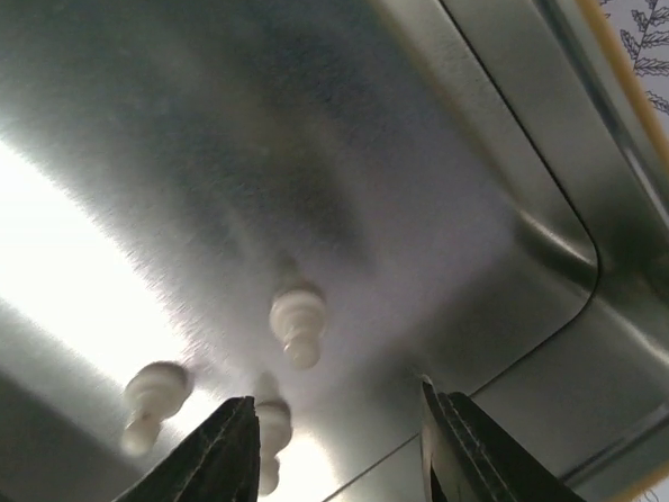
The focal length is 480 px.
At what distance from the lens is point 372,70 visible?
116 mm

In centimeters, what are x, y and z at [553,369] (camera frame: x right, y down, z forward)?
(6.3, 3.4, 13.8)

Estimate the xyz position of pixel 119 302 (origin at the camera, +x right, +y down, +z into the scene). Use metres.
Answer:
(-0.057, 0.013, 0.127)

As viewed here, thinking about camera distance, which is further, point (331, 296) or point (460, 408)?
point (331, 296)

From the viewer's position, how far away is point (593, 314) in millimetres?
140

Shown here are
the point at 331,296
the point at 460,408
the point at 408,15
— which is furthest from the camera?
the point at 331,296

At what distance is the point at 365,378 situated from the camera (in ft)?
0.47

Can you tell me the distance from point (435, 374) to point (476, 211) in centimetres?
5.1

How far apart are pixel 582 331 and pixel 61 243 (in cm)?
14.5

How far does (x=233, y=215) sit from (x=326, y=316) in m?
0.04

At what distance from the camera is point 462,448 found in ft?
0.24

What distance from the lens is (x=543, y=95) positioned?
0.394 ft

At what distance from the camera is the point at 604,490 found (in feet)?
0.34

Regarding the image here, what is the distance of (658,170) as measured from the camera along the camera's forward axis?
7.9 cm

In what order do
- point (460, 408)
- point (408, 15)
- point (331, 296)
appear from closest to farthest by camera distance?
point (460, 408), point (408, 15), point (331, 296)

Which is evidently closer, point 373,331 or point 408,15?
point 408,15

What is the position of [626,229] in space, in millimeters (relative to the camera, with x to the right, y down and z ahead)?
(75, -6, 122)

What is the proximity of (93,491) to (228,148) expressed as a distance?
0.11 meters

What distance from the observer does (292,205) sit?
12.4 centimetres

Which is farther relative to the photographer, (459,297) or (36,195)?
(459,297)

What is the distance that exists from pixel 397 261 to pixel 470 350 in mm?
38

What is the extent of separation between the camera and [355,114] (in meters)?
0.12

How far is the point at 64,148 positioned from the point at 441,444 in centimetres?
10.5
